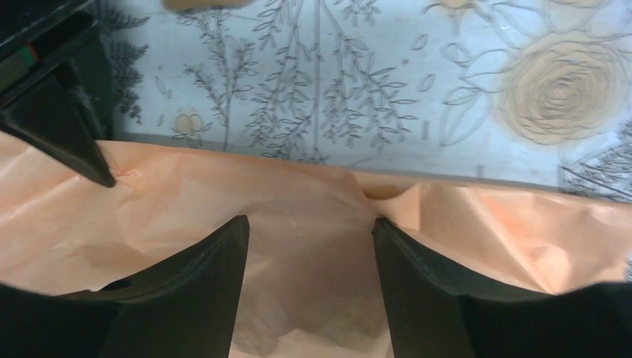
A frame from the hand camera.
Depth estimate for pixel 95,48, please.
13.6 centimeters
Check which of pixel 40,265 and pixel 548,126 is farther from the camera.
pixel 40,265
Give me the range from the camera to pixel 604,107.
11.4 centimeters
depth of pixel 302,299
16.9 centimeters
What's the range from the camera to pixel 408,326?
9.5 centimeters
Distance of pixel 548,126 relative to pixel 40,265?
27.7 centimeters
